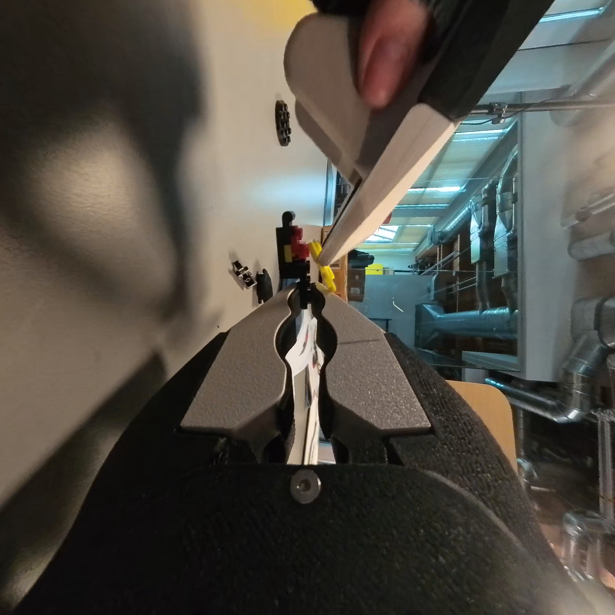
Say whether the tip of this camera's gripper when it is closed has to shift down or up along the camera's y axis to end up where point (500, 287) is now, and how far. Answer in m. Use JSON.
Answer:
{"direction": "up", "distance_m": 0.288}

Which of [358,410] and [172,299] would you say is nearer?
[358,410]

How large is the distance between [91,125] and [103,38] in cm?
2.5

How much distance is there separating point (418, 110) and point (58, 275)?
4.18 inches

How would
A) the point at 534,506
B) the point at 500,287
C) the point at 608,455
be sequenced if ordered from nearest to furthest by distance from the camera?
the point at 608,455 → the point at 534,506 → the point at 500,287

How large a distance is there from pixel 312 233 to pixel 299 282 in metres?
0.280

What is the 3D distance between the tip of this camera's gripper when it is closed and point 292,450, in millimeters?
270

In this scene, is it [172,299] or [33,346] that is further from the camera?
[172,299]

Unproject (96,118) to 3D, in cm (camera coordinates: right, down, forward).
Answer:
(-5.6, -5.1, 6.9)

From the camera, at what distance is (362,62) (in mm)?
79

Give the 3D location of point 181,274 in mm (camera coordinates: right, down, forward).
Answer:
(-52, -13, 106)

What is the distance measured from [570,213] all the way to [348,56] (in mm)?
3592

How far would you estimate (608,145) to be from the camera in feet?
8.007

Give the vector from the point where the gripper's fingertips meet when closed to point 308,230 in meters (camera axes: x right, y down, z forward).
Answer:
(0.002, -0.095, 0.209)

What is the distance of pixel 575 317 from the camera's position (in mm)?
2367

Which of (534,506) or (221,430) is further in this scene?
(534,506)

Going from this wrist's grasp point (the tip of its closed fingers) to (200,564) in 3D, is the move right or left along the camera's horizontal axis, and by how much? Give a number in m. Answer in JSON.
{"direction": "left", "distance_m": 0.017}

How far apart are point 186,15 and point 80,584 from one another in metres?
0.168

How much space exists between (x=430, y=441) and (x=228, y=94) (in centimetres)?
17.5

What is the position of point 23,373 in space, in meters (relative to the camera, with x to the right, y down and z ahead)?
(-0.062, 0.014, 0.057)

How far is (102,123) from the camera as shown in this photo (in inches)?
2.77

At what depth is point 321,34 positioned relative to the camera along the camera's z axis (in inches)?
3.14

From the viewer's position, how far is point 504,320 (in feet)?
11.600

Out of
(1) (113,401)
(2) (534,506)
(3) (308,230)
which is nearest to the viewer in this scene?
(1) (113,401)

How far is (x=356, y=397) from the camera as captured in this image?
0.237 ft

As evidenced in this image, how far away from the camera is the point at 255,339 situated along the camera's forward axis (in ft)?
0.304

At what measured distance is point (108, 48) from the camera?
0.071 metres
